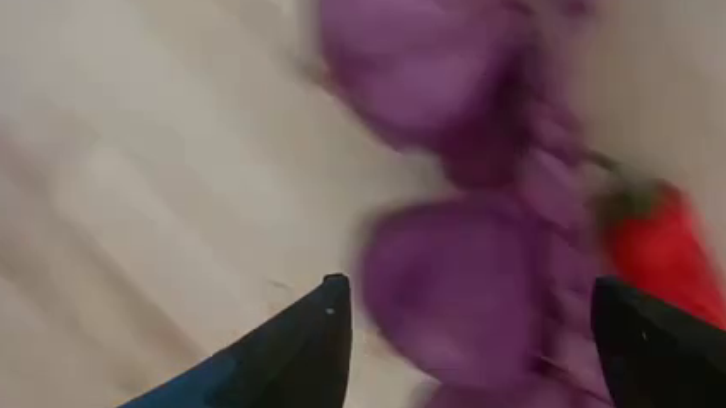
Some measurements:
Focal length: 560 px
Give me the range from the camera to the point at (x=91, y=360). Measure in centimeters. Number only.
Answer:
27.6
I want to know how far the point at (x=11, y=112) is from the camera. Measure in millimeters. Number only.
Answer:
248
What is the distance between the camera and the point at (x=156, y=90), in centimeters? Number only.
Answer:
22.4
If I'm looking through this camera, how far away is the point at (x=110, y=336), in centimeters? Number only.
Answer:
26.9
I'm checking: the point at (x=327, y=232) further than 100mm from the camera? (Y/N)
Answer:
Y
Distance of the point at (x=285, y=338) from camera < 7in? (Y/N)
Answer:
Y
